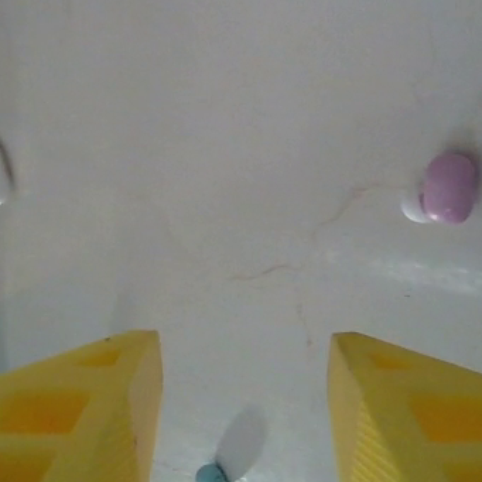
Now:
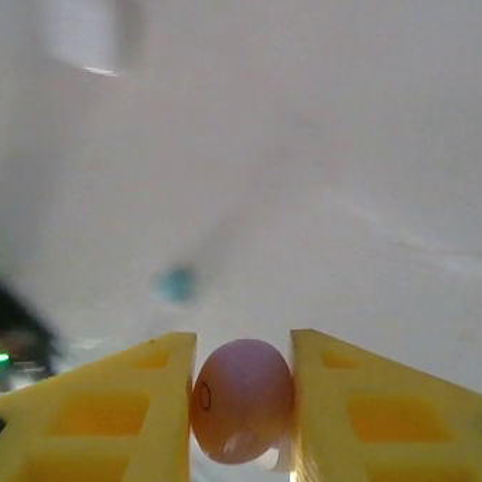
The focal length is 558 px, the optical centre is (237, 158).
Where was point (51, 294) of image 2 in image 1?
hidden
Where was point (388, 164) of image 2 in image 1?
[203, 212]
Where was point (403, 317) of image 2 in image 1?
[263, 341]
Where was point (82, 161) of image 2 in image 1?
[14, 286]
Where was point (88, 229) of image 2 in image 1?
[36, 346]
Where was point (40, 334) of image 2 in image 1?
hidden
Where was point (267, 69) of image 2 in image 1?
[104, 163]
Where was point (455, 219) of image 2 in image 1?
[261, 242]
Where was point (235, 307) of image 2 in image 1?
hidden
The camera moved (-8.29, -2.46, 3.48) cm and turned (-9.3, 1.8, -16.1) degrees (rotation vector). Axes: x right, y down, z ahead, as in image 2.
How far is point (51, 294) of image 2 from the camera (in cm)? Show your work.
Match in image 1: hidden, so can't triangulate
Estimated depth ≈ 44.9 cm
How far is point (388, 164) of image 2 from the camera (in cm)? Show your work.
Match in image 1: (203, 212)
Lens distortion: small
Without the rotation = (203, 212) rotated by (9.3, -1.8, 16.1) degrees = (185, 108)
Parallax in x = 185 - 388 = -203 px
Pixels from centre = 185 - 237 = -52 px
Depth = (focal length × move right - pixels from centre × move ahead) / parallax = (558 × (-8.29) - (-52) × 3.48) / (-203) = (-4625.82 - (-180.96)) / (-203) = -4444.86 / (-203) = 21.9 cm
